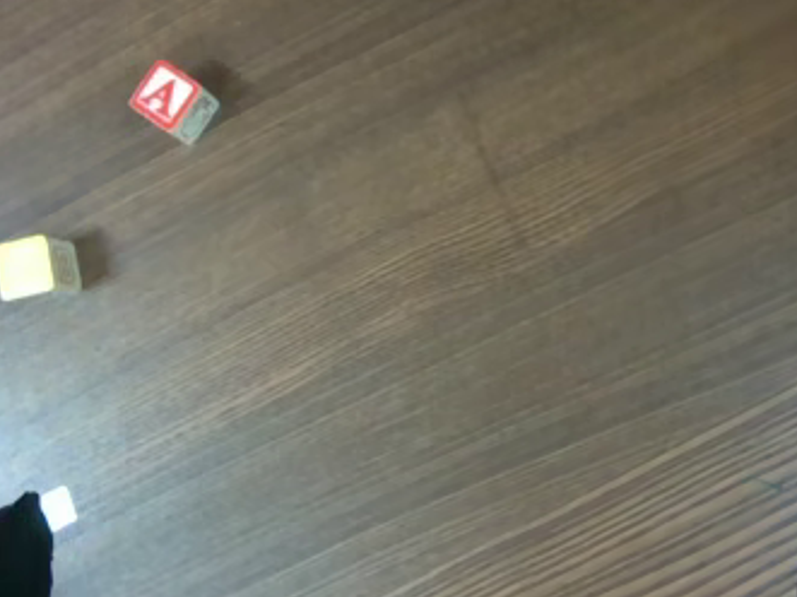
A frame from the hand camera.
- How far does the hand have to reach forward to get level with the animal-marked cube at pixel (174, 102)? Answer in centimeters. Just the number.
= 33.9
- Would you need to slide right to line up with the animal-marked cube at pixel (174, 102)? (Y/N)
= N.
